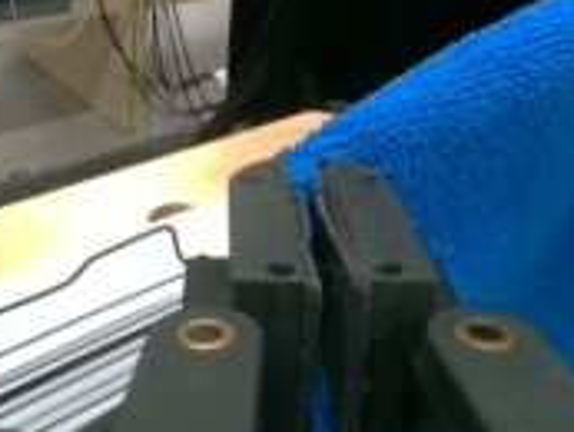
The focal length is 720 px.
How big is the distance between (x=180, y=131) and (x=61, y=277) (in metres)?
1.432

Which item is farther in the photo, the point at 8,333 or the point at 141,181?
the point at 141,181

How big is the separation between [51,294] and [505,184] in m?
0.356

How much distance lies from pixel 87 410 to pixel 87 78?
5.225 feet

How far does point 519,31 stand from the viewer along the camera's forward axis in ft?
0.484

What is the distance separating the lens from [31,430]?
1.177 ft

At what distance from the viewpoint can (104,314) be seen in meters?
0.433

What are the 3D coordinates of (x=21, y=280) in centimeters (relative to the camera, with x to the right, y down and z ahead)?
(-16.8, 4.1, 44.6)

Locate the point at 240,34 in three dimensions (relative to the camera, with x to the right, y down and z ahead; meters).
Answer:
(-0.102, -0.392, 1.540)

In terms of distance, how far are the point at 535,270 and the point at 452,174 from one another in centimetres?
4.8

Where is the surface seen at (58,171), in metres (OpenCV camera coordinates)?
(-0.526, -0.103, 1.615)

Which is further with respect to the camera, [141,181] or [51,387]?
[141,181]

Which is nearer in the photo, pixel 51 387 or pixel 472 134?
pixel 472 134

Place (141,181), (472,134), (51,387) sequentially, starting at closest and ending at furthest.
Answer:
(472,134), (51,387), (141,181)

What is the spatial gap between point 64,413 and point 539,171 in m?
0.299

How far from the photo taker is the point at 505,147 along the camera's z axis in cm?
13.9

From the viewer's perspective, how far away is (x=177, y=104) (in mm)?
1935

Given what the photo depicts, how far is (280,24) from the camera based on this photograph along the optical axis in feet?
4.873

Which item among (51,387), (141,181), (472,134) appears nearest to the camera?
(472,134)

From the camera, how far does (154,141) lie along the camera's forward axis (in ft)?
5.878

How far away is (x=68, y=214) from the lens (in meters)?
0.534

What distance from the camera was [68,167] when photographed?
1.631 m

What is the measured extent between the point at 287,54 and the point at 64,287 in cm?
114.7
